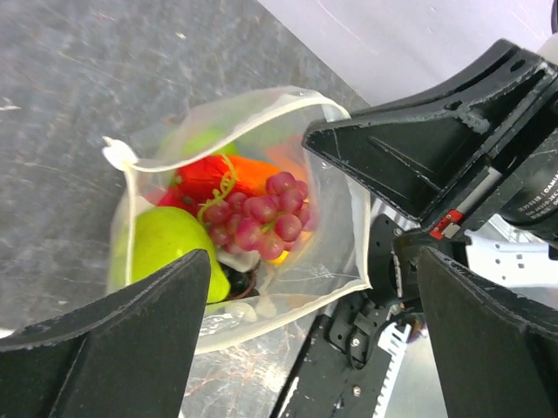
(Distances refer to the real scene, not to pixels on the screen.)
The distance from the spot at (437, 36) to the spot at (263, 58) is 24.6 centimetres.
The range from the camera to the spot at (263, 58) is 52.9 centimetres.
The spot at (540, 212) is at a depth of 19.1 centimetres.
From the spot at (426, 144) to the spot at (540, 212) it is 7.4 centimetres.
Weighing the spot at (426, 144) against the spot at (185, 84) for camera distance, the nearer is the spot at (426, 144).
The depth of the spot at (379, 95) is 62.4 centimetres.
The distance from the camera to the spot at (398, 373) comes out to 46.8 centimetres.
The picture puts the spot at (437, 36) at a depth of 50.8 centimetres.
